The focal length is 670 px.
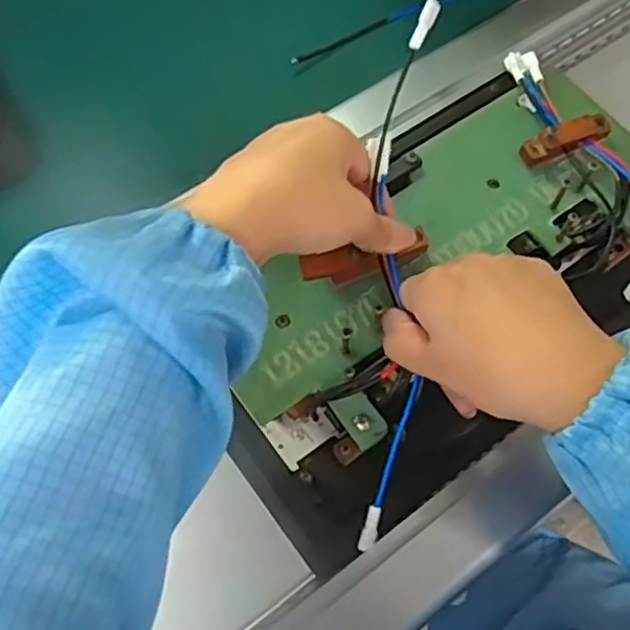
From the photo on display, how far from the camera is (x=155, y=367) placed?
0.238m

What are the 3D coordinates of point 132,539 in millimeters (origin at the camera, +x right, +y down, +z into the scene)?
(-63, 77, 230)

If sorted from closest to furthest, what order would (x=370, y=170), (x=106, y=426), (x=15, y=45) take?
1. (x=106, y=426)
2. (x=370, y=170)
3. (x=15, y=45)

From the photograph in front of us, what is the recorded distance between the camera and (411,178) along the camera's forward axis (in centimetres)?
41.4

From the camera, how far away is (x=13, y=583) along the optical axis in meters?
0.205

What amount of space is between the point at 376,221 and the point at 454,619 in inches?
12.90

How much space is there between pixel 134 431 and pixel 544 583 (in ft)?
1.301

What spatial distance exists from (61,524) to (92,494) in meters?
0.013

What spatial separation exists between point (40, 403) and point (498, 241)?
269mm

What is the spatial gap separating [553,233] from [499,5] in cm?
23.8

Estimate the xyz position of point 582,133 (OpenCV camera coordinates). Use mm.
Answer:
(162, -110, 403)

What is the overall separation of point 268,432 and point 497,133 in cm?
23.9

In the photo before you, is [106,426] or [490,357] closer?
[106,426]

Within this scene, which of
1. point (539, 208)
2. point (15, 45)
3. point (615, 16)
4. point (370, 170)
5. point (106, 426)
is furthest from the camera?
point (615, 16)

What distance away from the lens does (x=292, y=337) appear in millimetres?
368

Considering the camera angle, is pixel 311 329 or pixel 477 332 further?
pixel 311 329

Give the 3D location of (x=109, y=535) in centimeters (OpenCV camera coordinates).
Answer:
(-6.8, 7.3, 22.2)

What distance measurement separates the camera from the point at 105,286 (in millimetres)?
232

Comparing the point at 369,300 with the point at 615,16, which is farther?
the point at 615,16

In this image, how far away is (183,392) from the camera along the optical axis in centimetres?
24.5

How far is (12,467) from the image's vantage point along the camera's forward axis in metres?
0.219

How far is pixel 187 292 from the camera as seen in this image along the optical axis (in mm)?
233

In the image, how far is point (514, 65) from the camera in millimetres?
440
